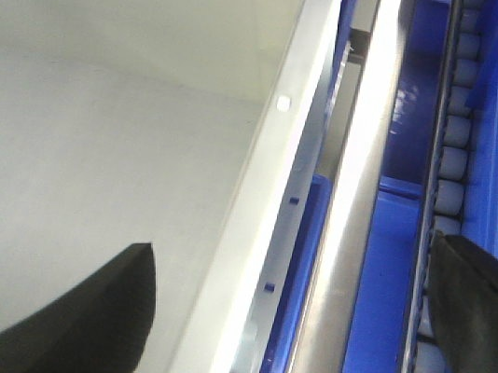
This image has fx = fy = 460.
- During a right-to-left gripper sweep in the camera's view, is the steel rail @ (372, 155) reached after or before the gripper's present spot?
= before
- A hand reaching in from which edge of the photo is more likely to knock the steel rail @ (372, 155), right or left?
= right
